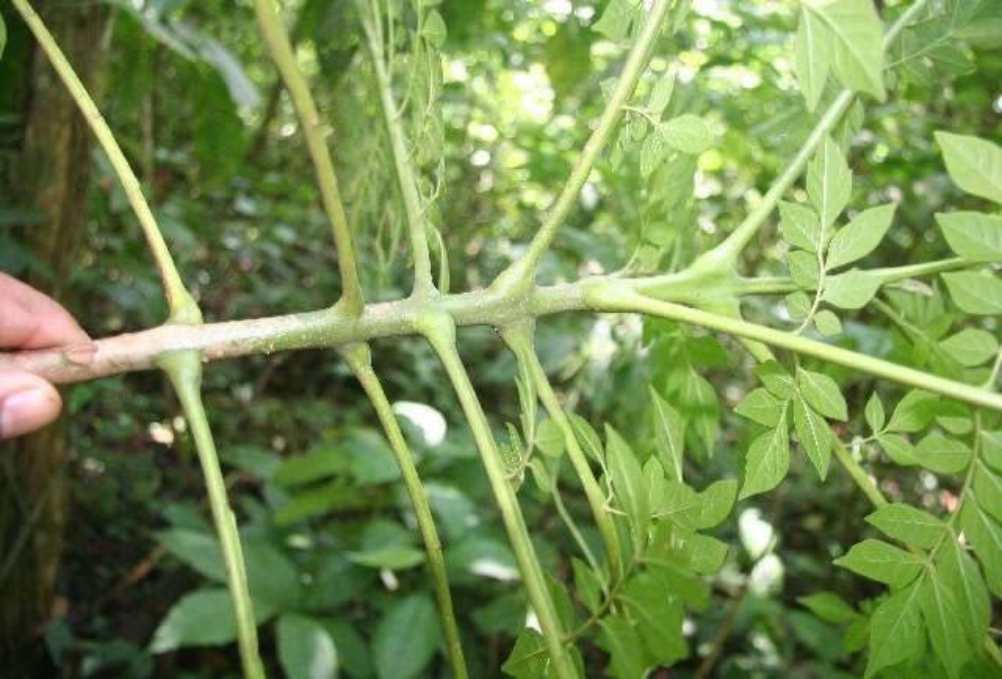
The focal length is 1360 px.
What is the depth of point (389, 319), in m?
0.456
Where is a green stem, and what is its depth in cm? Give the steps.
Location: (570, 443)
Opposite edges: (517, 327), (620, 574)
Size in the image = √((620 - 517)² + (574 - 327)²) = 268 px
Physical size ≈ 8.8 cm
Distance = focal length × physical size / size in the image = 1360 × 8.8 / 268 = 44.7 cm
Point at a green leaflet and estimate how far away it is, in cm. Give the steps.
Location: (628, 485)
Opposite edges: (606, 424), (642, 549)
Size in the image = √((642 - 606)² + (549 - 424)²) = 130 px
Physical size ≈ 4.0 cm
Distance = focal length × physical size / size in the image = 1360 × 4.0 / 130 = 41.8 cm
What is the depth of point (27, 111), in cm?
83.4
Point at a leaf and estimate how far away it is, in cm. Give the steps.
Location: (201, 621)
Opposite edges: (154, 635), (265, 606)
Size in the image = √((265 - 154)² + (635 - 606)²) = 115 px
Physical size ≈ 7.1 cm
Distance = focal length × physical size / size in the image = 1360 × 7.1 / 115 = 84.0 cm
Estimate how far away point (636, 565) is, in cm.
43.4
